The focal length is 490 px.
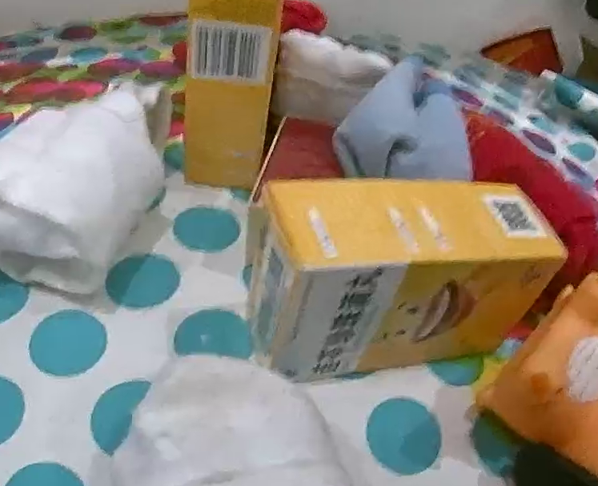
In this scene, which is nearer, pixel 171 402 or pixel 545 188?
pixel 171 402

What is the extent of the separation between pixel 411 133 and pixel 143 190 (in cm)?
8.8

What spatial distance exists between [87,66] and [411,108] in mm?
202

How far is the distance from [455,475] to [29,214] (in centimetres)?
14.3

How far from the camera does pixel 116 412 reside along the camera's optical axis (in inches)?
4.76

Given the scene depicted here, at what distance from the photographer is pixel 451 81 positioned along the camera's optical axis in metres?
0.340

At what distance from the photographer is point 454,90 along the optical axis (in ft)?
1.075

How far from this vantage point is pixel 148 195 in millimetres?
153

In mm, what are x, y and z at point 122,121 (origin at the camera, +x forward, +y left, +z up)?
(150, 54, 42)

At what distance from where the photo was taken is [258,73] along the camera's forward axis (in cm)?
16.2

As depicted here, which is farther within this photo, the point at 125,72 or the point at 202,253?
the point at 125,72

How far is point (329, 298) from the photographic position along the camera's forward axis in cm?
11.4

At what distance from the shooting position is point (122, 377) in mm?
129

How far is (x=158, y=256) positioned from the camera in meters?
0.165

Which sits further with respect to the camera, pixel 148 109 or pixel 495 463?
pixel 148 109

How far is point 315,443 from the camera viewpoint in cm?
9.9

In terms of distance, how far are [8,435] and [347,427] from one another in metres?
0.096

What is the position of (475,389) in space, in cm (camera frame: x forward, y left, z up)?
(15.1, -6.0, -4.4)

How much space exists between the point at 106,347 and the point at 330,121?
0.131m

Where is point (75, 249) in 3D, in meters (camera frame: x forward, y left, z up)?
(0.127, 0.061, 0.000)

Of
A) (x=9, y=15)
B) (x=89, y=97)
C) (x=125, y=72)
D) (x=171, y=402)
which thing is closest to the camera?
(x=171, y=402)

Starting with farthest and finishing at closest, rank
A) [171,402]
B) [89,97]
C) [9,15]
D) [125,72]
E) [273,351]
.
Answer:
[9,15] → [125,72] → [89,97] → [273,351] → [171,402]
